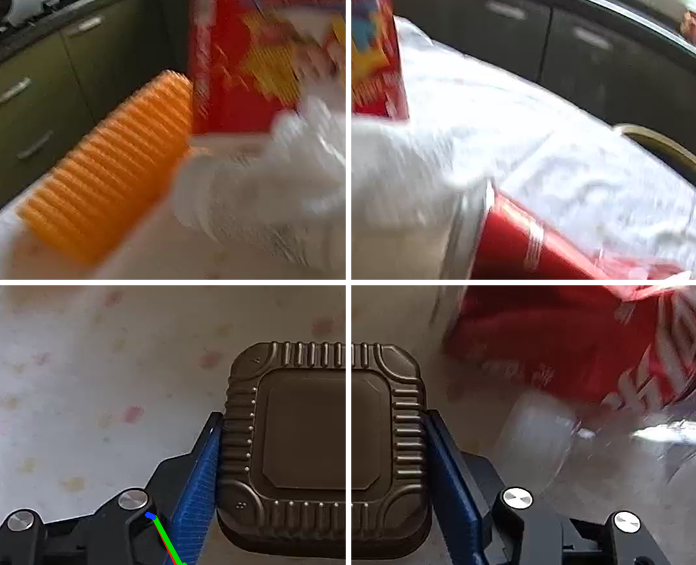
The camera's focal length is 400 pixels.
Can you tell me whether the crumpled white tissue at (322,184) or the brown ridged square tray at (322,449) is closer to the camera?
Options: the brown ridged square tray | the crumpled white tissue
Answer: the brown ridged square tray
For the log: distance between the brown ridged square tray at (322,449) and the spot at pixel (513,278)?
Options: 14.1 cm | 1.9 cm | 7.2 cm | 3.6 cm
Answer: 7.2 cm
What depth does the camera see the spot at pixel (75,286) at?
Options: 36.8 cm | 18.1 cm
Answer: 18.1 cm
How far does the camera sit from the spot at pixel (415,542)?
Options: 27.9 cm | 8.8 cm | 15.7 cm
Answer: 8.8 cm
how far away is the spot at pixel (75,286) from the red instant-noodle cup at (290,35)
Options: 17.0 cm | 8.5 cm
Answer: 17.0 cm
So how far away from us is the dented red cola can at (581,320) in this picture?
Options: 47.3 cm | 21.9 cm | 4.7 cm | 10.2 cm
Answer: 10.2 cm
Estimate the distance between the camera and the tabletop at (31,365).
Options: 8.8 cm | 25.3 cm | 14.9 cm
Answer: 14.9 cm
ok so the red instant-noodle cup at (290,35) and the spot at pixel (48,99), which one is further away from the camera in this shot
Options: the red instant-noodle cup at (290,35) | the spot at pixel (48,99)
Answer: the spot at pixel (48,99)
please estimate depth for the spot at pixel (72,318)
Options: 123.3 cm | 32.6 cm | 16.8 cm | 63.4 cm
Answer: 16.8 cm
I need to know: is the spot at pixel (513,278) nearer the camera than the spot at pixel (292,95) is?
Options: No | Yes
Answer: Yes
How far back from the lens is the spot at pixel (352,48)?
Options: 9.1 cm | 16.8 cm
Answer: 16.8 cm
